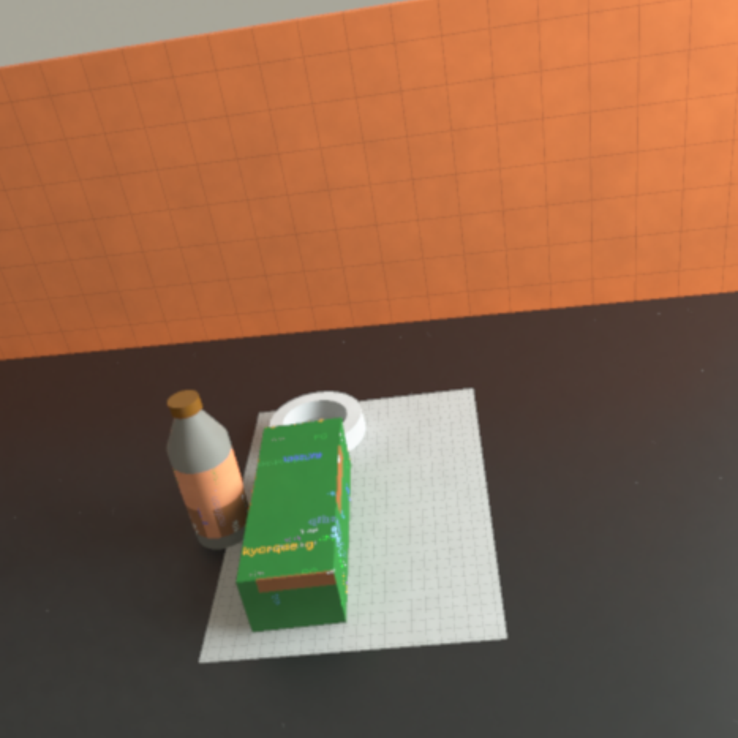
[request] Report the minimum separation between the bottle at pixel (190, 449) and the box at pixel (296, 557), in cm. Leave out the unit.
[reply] 1.6
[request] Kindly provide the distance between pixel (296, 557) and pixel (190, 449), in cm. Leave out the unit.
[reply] 15.2
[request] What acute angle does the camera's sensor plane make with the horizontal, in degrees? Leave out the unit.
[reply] 60
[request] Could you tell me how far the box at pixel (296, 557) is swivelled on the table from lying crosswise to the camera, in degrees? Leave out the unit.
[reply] 90
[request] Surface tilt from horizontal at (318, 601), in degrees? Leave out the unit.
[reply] 90
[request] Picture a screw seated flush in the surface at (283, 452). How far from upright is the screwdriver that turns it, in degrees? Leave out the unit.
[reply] 0
